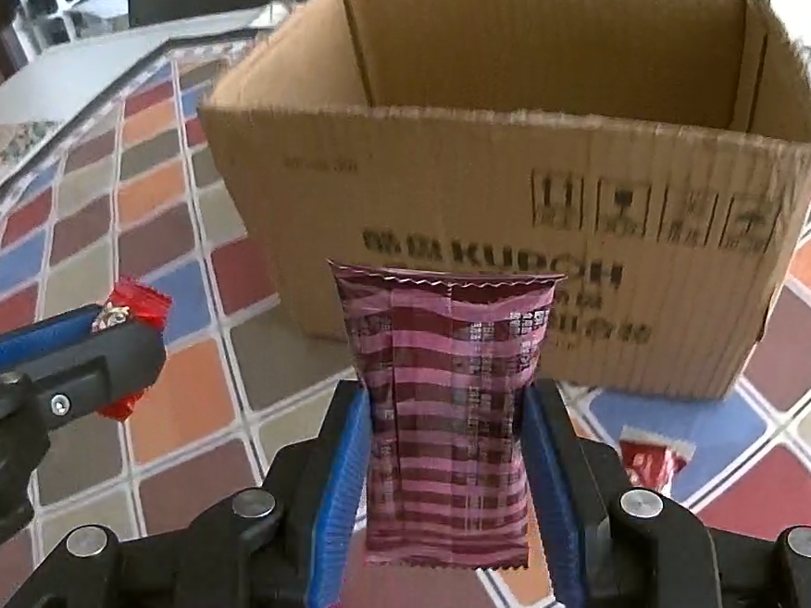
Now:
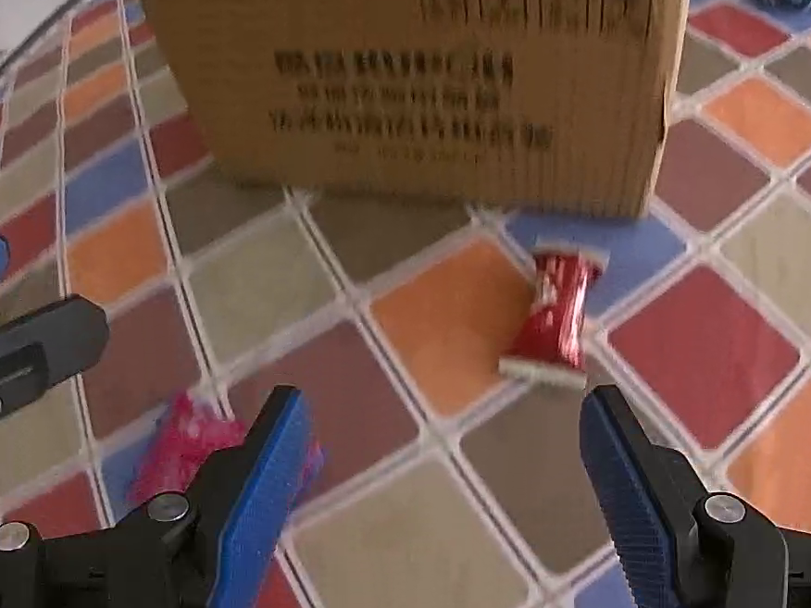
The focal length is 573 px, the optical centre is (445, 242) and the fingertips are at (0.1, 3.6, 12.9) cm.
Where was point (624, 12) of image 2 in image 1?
[747, 230]
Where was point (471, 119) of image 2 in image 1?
[570, 314]
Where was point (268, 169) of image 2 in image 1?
[342, 328]
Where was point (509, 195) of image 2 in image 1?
[597, 377]
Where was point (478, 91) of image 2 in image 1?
[581, 290]
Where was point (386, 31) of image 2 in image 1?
[490, 228]
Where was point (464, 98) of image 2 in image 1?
[565, 295]
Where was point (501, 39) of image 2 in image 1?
[614, 247]
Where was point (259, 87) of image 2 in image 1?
[341, 254]
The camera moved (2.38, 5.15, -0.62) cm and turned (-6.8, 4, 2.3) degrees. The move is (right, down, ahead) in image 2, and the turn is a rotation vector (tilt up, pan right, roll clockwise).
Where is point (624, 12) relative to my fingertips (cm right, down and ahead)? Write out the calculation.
Match in image 1: (747, 230)
Lens distortion: too large to triangulate
Depth by eye ≈ 17.8 cm
Right of the camera ≈ 6.1 cm
Down from the camera ≈ -7.9 cm
From the fingertips = (right, down, depth) - fingertips = (6.1, -7.9, 17.8) - (0.1, 3.6, 12.9) = (6.0, -11.5, 4.9) cm
If I closed now, would that point be between the fingertips? no
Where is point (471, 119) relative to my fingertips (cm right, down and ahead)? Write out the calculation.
Match in image 1: (570, 314)
Lens distortion: small
Corrected for the turn = (570, 314) rotated by (6.8, -4, -2.3) degrees = (529, 241)
Disparity in y = 241 - 119 = 122 px
Pixels from centre = 241 - 242 = -1 px
Depth = (focal length · move down - pixels from centre · move ahead) / disparity = (573 · 5.15 - (-1) · (-0.62)) / 122 = (2950.95 - 0.62) / 122 = 2950.33 / 122 = 24.2 cm
Right of the camera = (x - centre x) · depth / focal length = (471 - 445) · 24.2 / 573 = 1.1 cm
Down from the camera = (y - centre y) · depth / focal length = (119 - 242) · 24.2 / 573 = -5.2 cm
From the fingertips = (right, down, depth) - fingertips = (1.1, -5.2, 24.2) - (0.1, 3.6, 12.9) = (1.0, -8.8, 11.3) cm
If I closed now, would that point be between the fingertips? no
